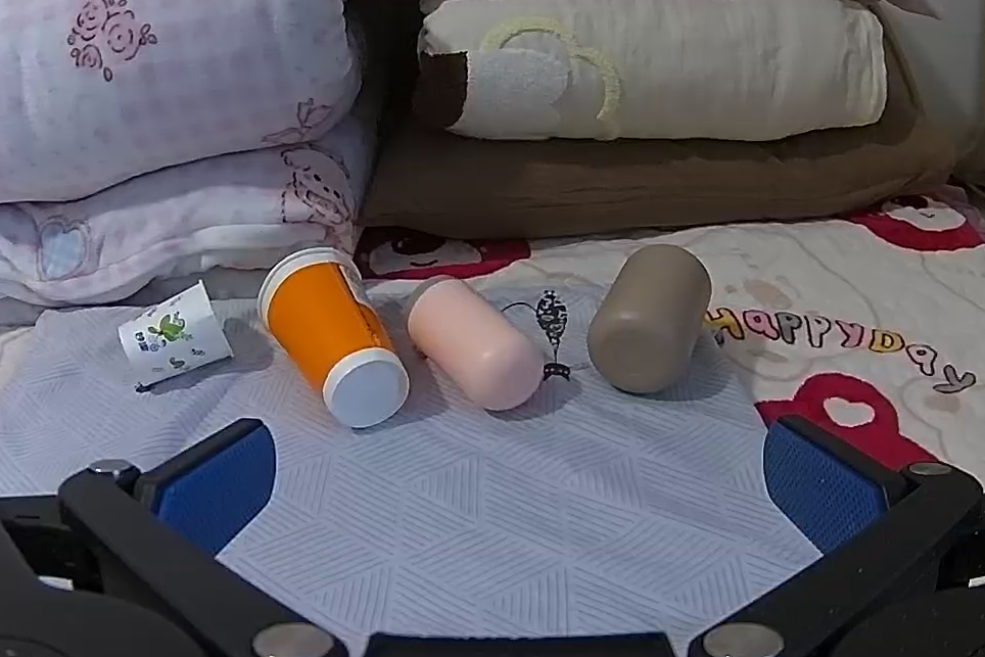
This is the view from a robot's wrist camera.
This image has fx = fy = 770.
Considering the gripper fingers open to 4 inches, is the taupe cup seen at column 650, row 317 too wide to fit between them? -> No
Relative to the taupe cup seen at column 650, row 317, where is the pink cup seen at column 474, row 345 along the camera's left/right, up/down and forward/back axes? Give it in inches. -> 4.7 inches left, 0.8 inches down, 0.2 inches forward
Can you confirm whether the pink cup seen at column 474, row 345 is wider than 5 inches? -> No
